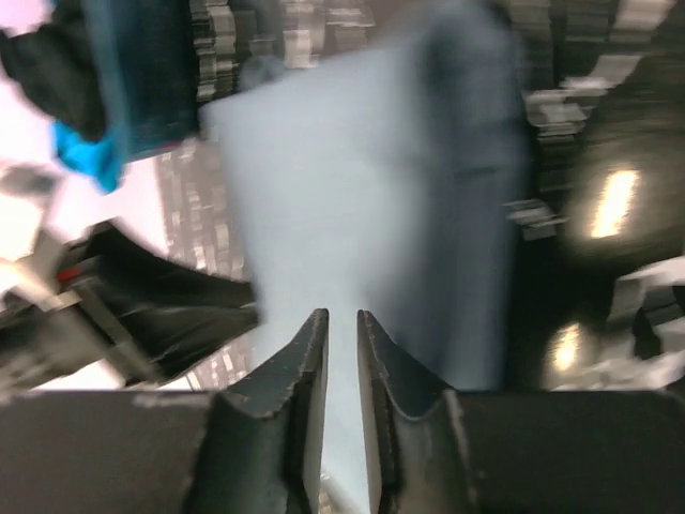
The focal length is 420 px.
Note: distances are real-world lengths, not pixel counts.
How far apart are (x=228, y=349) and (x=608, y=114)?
19.49 inches

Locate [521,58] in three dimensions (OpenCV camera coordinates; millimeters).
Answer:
(53, -61, 126)

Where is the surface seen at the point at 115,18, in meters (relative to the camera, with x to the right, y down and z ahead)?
(-0.182, -0.190, 0.325)

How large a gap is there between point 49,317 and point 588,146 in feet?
0.989

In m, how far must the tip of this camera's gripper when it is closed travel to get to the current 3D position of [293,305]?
0.137

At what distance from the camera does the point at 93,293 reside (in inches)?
9.77

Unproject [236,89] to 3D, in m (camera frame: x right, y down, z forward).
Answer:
(-0.086, -0.134, 0.325)

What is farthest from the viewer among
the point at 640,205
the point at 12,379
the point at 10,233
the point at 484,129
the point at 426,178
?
the point at 12,379

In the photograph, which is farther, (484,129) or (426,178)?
(426,178)

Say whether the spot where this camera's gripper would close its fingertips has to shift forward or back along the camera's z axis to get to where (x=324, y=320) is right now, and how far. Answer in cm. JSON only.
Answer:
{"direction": "back", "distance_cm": 2.0}

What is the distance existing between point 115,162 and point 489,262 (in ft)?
1.299

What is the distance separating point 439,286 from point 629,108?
0.302 feet

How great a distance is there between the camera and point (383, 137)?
0.177 metres

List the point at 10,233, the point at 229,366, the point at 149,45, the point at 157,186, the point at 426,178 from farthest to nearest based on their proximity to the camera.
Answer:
the point at 157,186, the point at 229,366, the point at 149,45, the point at 10,233, the point at 426,178

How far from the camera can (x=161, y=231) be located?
77.9cm

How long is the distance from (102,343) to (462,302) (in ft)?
0.739

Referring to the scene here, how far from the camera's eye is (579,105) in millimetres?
114

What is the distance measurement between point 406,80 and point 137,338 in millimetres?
229

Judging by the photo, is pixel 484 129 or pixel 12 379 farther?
pixel 12 379

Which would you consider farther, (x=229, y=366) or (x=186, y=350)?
(x=229, y=366)

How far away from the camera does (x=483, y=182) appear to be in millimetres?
151

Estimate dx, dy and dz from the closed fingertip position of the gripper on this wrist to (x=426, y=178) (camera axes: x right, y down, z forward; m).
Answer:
(0.033, -0.052, 0.017)

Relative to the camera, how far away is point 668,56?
96mm

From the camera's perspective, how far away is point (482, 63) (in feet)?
0.458

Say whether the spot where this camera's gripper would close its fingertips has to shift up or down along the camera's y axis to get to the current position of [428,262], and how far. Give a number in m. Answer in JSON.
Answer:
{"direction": "up", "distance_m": 0.019}

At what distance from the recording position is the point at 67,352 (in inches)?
10.58

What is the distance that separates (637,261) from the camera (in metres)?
0.110
